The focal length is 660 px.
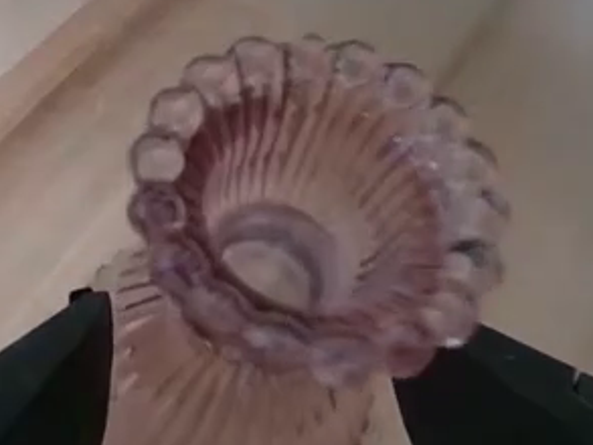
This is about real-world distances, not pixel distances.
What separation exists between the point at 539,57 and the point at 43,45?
148 mm

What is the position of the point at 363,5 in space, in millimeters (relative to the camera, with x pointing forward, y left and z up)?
(204, -19, 67)

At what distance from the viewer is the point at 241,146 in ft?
0.29

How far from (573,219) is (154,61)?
12.1cm

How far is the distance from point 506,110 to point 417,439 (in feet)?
0.41

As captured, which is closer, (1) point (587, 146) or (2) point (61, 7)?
(2) point (61, 7)

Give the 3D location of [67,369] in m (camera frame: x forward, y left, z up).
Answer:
(0.076, 0.028, -0.018)

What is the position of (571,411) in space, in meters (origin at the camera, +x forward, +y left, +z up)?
(0.070, -0.027, -0.019)

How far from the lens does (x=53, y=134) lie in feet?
0.52

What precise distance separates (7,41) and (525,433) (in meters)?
0.15

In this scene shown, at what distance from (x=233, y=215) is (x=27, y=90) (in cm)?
9.7

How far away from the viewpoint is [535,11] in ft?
0.72

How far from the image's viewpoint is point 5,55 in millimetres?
164

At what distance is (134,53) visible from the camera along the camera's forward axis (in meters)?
0.17

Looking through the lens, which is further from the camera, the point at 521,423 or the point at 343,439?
the point at 343,439

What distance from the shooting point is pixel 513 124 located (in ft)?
0.65

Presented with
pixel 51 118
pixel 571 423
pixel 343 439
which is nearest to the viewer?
pixel 571 423

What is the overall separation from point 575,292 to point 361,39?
9.0 centimetres

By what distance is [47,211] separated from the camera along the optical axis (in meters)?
0.15

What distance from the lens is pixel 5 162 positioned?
15.2 cm

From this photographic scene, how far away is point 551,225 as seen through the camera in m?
0.18

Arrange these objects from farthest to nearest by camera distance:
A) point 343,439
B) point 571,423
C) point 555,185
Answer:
point 555,185
point 343,439
point 571,423

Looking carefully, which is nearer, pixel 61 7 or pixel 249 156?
pixel 249 156
